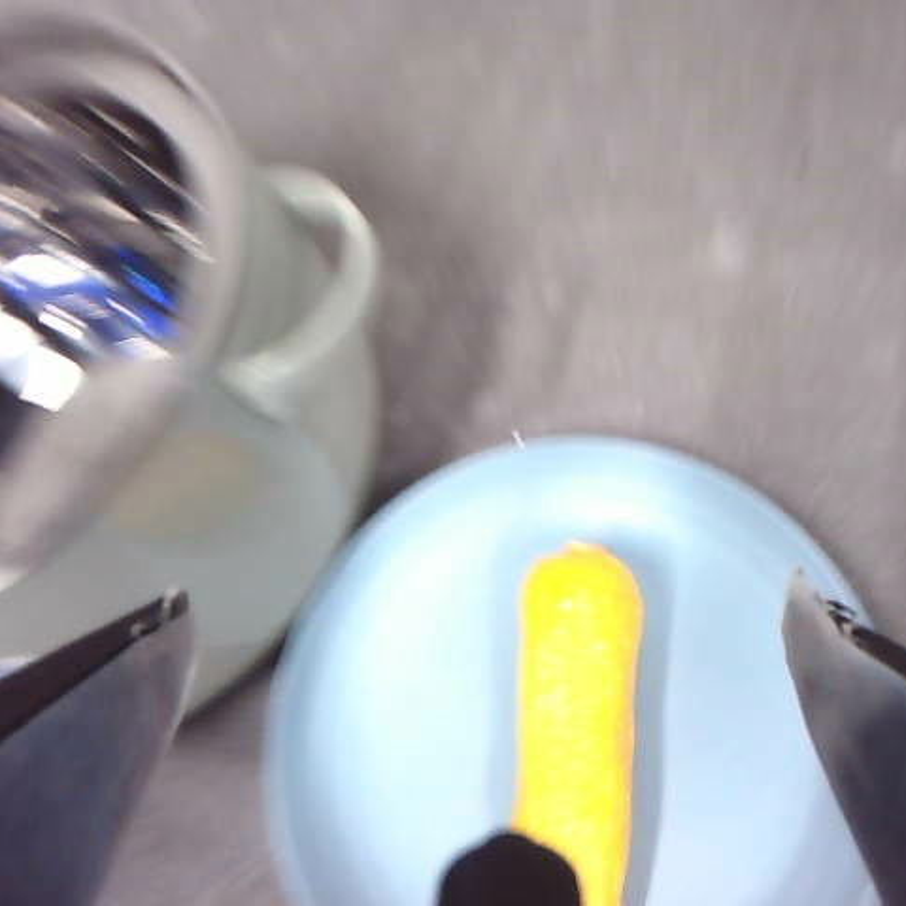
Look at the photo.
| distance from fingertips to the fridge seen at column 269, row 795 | not in frame |
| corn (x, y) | column 580, row 701 |
